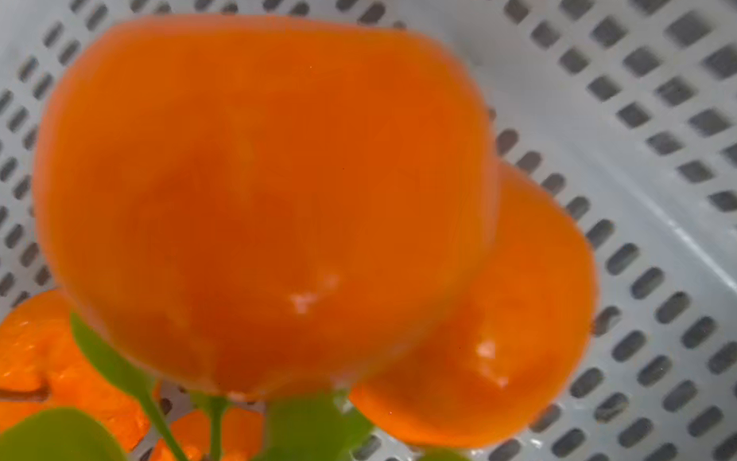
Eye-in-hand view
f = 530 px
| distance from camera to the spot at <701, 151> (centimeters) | 17 |
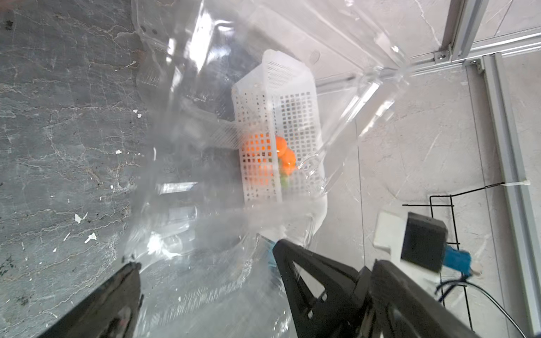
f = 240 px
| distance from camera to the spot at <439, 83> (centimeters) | 58 |
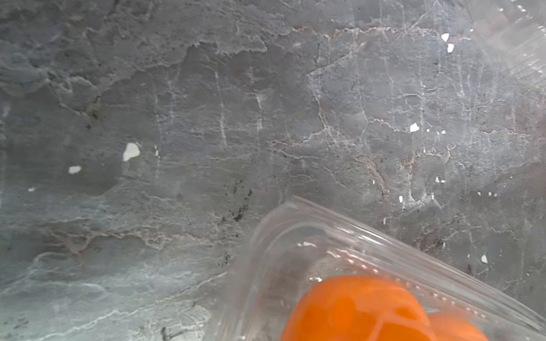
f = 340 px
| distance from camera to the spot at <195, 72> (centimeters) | 13 |
